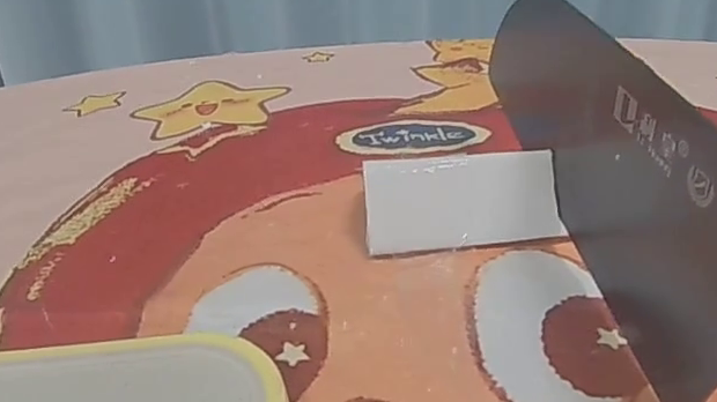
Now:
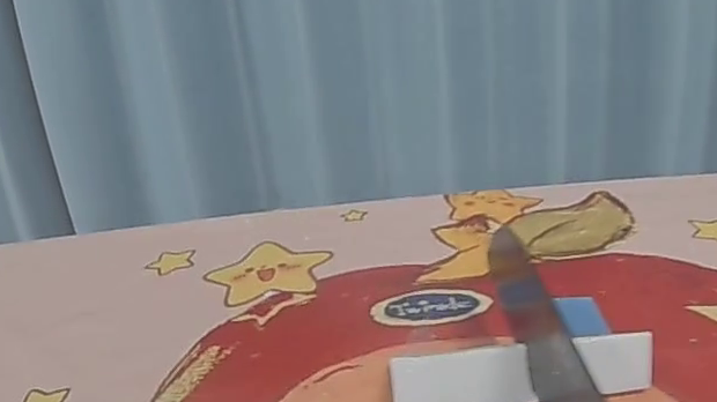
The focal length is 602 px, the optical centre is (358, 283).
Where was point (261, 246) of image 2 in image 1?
[204, 84]
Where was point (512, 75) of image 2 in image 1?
out of view
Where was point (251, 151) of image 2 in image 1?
[209, 37]
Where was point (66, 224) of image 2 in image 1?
hidden
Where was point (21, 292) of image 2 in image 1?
out of view
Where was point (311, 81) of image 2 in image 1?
out of view
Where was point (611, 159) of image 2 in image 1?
hidden
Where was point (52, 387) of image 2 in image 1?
out of view
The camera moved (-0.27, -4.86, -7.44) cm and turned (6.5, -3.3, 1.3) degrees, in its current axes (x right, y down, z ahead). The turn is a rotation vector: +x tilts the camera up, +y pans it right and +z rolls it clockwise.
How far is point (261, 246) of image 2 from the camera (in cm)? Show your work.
Same point in image 1: (204, 84)
Lens distortion: too large to triangulate
Estimated depth: about 42.5 cm
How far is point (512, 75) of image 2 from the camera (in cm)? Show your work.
Same point in image 1: out of view, so can't triangulate
Estimated depth: about 89.5 cm
